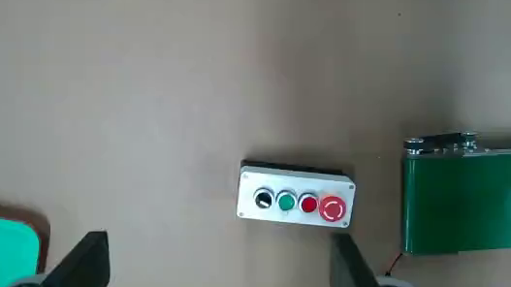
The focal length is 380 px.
Input: left or right for the control box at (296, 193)
Output: Right
Input: Report the distance the control box lies ahead of the fingertips along the gripper's heading.
Output: 38.7 centimeters
